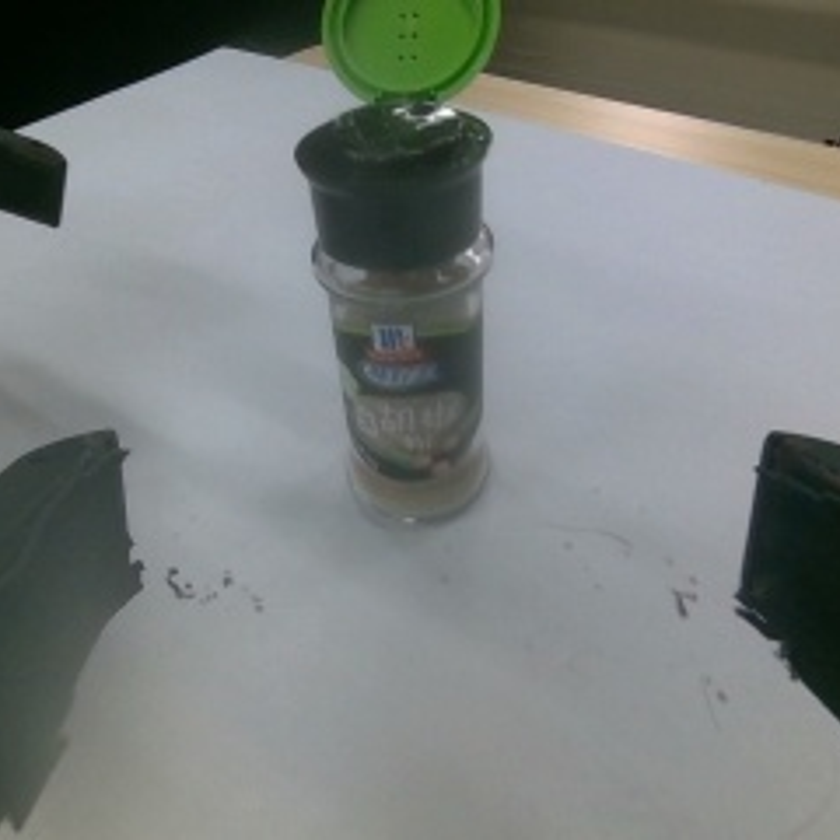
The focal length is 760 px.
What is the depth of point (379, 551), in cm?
20.9
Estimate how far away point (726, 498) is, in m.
0.21
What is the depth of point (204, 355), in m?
0.28
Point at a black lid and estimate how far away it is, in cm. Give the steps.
Pixel: (390, 159)
Edge pixels: (313, 187), (477, 187)
Apparent size = 477 - 313 = 164 px
True size ~ 3.4 cm
Depth = focal length * true size / apparent size = 760 * 3.4 / 164 = 15.8 cm
